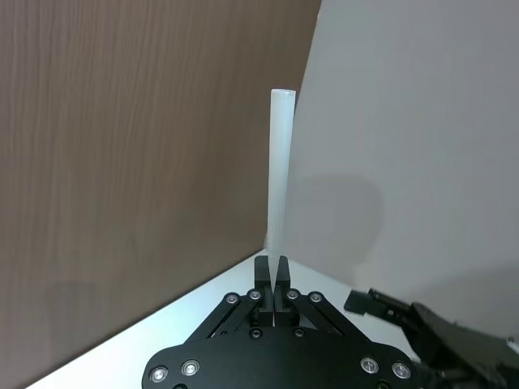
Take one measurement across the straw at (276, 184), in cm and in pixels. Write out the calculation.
Actual size ≈ 9.6 cm
Edges: (270, 290), (283, 89)
Size in the image = √((283 − 270)² + (290 − 89)²) = 201 px
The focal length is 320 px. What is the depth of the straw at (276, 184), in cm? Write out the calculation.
Distance from the camera = focal length × actual size / size in the image = 320 × 9.6 / 201 = 15.3 cm
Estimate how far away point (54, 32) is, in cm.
28.0
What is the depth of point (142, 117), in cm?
38.9
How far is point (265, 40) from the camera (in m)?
0.555
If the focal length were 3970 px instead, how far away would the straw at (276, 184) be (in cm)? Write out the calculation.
Distance from the camera = focal length × actual size / size in the image = 3970 × 9.6 / 201 = 189.6 cm
